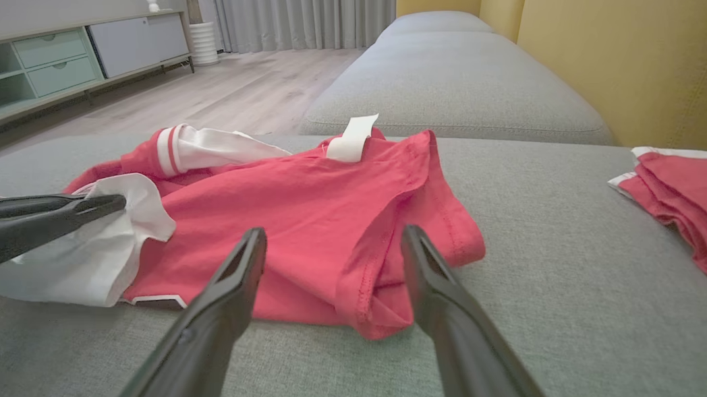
**Question:** What's the length of the vector from the yellow backrest at pixel <639, 27> to the surface at <326, 307>? No need to be exact. Answer in a sentence.
**Answer:** A string stretched from the yellow backrest at pixel <639, 27> to the surface at <326, 307> would measure 0.69 m.

**Question:** The surface at <22, 53>: how much farther than the surface at <438, 290>? No need to be exact. Answer in a sentence.
**Answer:** The depth gap between the surface at <438, 290> and the farther surface at <22, 53> is 1.45 m.

**Question:** Please tell me the depth of the yellow backrest at pixel <639, 27> as seen from the camera. No need to be exact. Answer in a sentence.
**Answer:** Along the camera's viewing axis, the yellow backrest at pixel <639, 27> is 0.56 m out.

